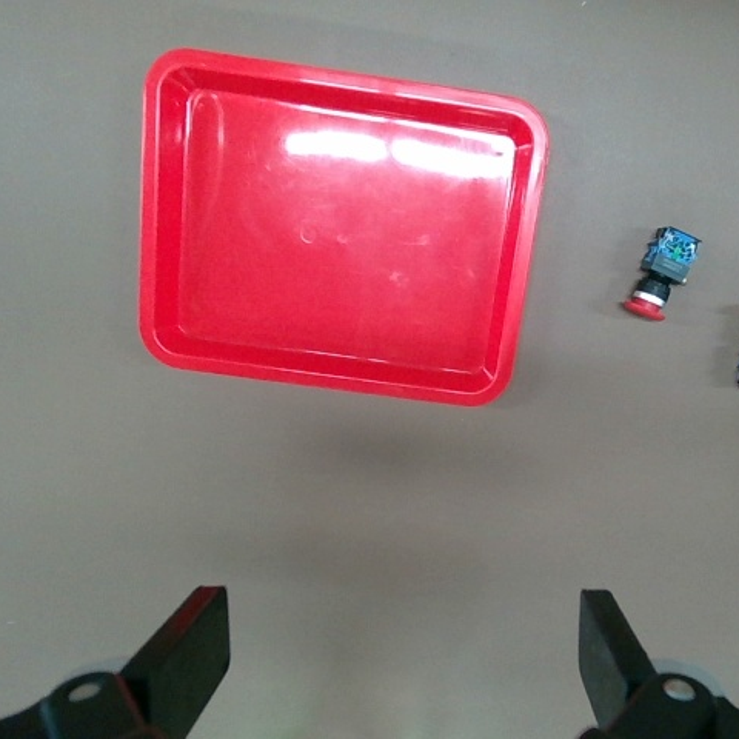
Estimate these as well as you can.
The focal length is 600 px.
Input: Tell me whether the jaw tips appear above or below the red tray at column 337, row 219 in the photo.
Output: below
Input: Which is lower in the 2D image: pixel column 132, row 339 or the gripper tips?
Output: the gripper tips
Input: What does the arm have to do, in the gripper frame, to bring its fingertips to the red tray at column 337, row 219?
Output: left: 3.3 inches, up: 6.6 inches, forward: 14.9 inches
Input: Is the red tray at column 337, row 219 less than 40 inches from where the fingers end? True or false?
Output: true
